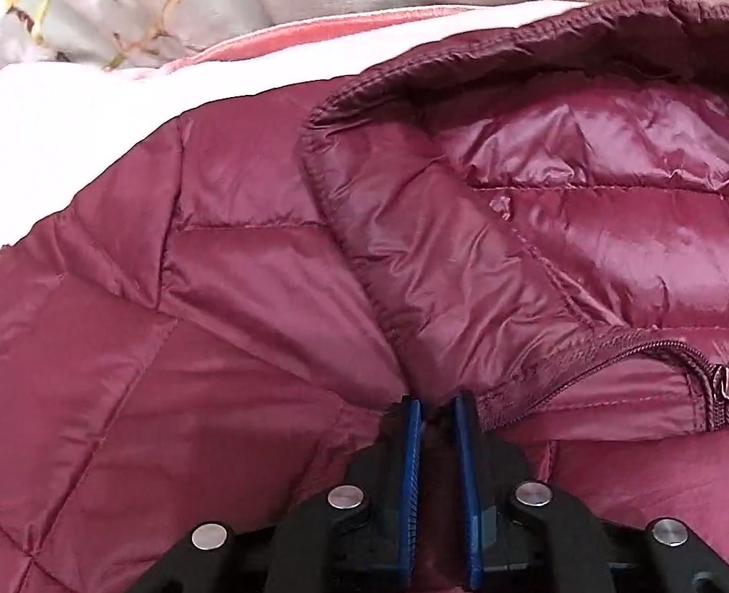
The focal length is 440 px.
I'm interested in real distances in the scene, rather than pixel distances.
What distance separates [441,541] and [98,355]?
0.380 ft

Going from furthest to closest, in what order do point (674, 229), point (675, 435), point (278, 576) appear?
point (674, 229)
point (675, 435)
point (278, 576)

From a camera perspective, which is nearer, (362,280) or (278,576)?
(278,576)

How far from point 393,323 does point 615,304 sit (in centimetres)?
6.8

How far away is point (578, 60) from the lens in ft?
0.44

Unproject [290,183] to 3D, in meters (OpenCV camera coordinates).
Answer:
(-0.026, -0.038, 0.146)

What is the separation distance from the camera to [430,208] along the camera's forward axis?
4.93 inches

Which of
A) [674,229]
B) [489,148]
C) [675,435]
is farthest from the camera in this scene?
[489,148]

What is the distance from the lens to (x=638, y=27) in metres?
0.11

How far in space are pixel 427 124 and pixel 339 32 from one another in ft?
0.53

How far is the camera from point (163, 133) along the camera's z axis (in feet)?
0.56

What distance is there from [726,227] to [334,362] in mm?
140

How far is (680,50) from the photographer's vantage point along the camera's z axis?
0.388 feet

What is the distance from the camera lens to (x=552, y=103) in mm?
140

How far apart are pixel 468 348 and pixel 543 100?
97 mm

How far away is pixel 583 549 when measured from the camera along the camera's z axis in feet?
0.18

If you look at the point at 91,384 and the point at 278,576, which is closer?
the point at 278,576

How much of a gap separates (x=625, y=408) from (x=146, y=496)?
5.29 inches

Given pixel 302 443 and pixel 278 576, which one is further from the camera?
pixel 302 443

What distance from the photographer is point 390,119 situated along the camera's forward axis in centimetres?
13.9

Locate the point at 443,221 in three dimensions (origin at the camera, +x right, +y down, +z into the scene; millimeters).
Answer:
(22, -21, 123)

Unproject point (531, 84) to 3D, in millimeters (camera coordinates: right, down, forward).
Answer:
(59, -80, 143)

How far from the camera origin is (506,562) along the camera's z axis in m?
0.06
